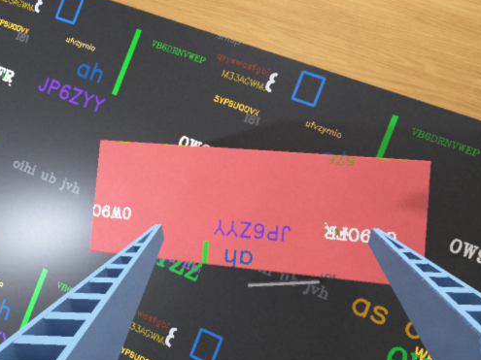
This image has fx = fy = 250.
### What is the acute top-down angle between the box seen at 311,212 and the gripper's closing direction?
4 deg

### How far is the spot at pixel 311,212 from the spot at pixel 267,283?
110 mm

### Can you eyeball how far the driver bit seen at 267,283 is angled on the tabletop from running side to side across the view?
5 deg

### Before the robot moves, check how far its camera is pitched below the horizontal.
83 deg

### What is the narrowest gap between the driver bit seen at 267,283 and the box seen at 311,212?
24 mm

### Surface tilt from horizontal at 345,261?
0 deg

